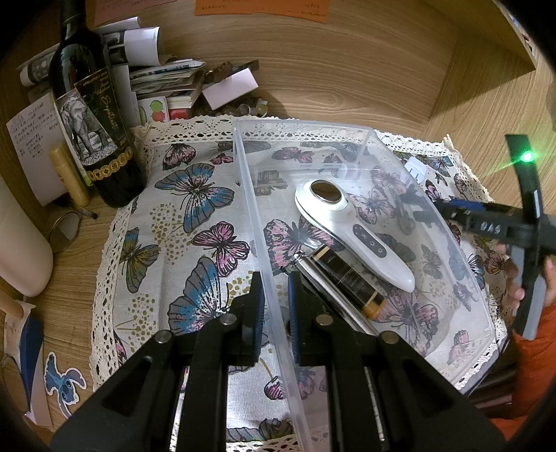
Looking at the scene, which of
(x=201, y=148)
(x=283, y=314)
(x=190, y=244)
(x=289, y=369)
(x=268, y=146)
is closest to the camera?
(x=289, y=369)

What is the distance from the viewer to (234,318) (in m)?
0.08

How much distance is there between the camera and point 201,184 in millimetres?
231

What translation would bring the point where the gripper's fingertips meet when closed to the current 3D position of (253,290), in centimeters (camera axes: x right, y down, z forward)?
(-1.2, -0.3, -2.9)

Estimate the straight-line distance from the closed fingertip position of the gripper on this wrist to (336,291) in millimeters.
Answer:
59

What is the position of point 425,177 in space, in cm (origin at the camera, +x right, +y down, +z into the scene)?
(26.8, -8.5, 31.3)

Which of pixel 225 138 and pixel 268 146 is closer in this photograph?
pixel 268 146

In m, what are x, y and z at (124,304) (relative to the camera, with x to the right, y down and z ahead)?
(-0.131, 0.068, 0.140)

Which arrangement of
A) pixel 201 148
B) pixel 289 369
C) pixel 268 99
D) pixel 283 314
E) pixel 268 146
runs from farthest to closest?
1. pixel 268 99
2. pixel 201 148
3. pixel 268 146
4. pixel 283 314
5. pixel 289 369

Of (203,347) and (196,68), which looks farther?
(196,68)

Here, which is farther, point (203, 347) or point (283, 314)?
point (283, 314)

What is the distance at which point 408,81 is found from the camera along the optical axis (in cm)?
31.5

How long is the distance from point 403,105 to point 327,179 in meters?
0.32

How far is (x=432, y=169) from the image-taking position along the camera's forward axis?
0.34m

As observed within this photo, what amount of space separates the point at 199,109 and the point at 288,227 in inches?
7.88

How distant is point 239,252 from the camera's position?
186 millimetres

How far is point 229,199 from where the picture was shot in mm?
223

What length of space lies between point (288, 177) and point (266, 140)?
5.9cm

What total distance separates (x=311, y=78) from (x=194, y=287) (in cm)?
36.6

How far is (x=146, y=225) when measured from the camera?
19.3 centimetres

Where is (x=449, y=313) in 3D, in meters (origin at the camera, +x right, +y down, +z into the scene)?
(0.190, 0.098, 0.164)

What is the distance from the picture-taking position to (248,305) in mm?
90

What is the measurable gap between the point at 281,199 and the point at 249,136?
77 mm

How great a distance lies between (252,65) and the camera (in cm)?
24.3

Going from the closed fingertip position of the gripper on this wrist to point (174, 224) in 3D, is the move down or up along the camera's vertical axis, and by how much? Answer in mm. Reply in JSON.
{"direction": "up", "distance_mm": 35}

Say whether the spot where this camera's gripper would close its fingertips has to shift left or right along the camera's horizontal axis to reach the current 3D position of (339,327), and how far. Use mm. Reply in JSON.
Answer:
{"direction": "right", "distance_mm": 24}

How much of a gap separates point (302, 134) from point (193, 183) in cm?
13.4
